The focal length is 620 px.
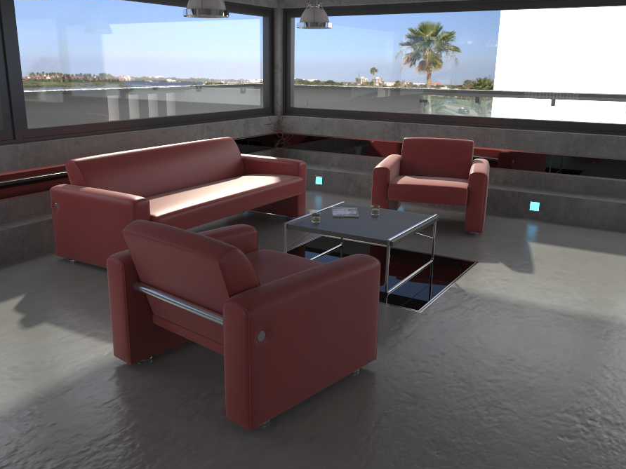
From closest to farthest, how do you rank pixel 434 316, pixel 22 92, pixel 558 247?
pixel 434 316
pixel 22 92
pixel 558 247

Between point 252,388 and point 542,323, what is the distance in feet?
7.75

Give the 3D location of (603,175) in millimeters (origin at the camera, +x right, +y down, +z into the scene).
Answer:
(3290, -668, 7146)

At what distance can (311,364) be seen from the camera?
10.3 ft

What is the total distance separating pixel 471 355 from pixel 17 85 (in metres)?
4.62

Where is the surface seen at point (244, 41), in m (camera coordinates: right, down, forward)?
(-0.93, -2.63, 8.50)

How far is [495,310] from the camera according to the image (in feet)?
14.8

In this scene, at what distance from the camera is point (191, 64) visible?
25.2 feet

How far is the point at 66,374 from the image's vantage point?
11.4 ft

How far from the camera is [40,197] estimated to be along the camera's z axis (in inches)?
233

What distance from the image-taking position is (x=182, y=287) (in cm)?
316

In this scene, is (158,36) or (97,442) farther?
(158,36)

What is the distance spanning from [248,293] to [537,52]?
591 cm

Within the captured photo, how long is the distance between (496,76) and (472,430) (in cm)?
568

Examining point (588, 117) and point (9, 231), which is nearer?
point (9, 231)

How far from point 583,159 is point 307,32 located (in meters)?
4.12

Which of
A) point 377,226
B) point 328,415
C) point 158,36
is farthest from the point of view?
point 158,36

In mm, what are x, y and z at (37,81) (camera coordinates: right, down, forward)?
(-2627, -1459, 5895)

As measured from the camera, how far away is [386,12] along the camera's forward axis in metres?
8.17

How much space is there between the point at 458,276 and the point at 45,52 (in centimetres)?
438

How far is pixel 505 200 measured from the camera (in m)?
7.38

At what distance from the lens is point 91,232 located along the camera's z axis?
512 centimetres
